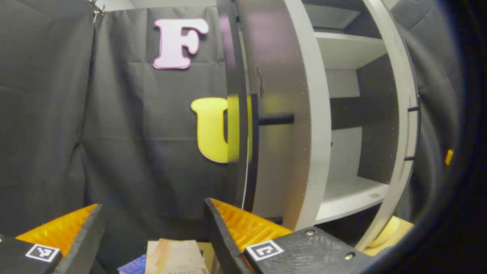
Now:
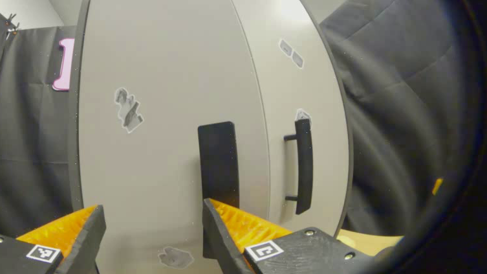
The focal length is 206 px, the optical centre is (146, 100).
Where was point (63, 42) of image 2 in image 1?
[157, 22]
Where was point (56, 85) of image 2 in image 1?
[157, 63]
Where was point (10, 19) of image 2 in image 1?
[93, 1]
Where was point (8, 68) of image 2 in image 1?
[103, 49]
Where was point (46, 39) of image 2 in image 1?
[139, 19]
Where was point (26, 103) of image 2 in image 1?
[127, 83]
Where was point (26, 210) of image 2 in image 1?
[123, 187]
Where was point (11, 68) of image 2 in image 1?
[106, 48]
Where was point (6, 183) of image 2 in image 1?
[104, 161]
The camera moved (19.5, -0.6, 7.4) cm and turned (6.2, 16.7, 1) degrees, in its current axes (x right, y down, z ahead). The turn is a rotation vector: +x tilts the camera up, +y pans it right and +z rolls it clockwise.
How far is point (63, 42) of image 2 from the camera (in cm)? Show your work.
In image 1: (157, 22)
Lens distortion: too large to triangulate
Depth ≈ 105.9 cm
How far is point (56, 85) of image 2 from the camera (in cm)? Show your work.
In image 1: (157, 63)
Lens distortion: too large to triangulate
Depth ≈ 95.0 cm
